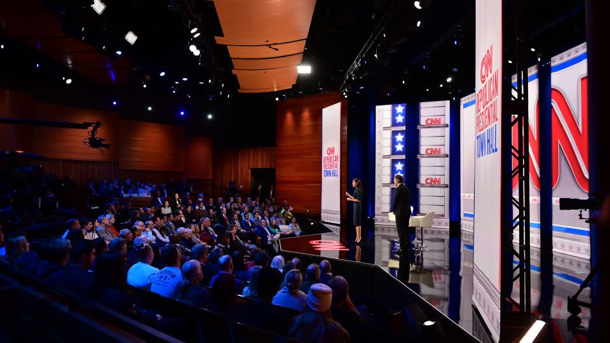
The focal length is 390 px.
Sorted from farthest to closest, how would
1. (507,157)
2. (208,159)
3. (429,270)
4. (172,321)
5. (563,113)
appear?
(208,159) → (563,113) → (429,270) → (507,157) → (172,321)

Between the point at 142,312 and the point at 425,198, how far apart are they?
966 centimetres

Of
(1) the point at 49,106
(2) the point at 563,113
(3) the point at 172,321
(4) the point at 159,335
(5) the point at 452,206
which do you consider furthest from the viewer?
(1) the point at 49,106

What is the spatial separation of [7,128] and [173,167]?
6.12 m

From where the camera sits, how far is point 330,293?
7.47ft

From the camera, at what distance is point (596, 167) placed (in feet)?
1.41

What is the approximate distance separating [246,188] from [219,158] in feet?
6.48

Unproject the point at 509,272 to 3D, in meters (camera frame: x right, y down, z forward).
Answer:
(2.89, 1.42, 5.44)

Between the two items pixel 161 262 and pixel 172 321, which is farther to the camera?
pixel 161 262

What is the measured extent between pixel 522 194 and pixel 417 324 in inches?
63.8

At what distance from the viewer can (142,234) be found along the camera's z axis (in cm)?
686

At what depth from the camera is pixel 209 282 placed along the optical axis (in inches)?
159

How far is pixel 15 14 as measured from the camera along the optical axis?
8.05 metres

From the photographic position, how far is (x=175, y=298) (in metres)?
3.21

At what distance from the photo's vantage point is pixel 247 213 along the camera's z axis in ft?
37.2

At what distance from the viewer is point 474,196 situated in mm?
4102

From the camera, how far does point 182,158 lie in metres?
17.2

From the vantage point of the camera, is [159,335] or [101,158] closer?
[159,335]

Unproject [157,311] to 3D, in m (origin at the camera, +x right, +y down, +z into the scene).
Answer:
(-1.05, 1.00, 2.76)

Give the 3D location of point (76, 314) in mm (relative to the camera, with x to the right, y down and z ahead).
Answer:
(-1391, 869, 2350)

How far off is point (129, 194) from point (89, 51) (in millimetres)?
5070

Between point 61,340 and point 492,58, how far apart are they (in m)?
3.97

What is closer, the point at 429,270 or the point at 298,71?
the point at 429,270
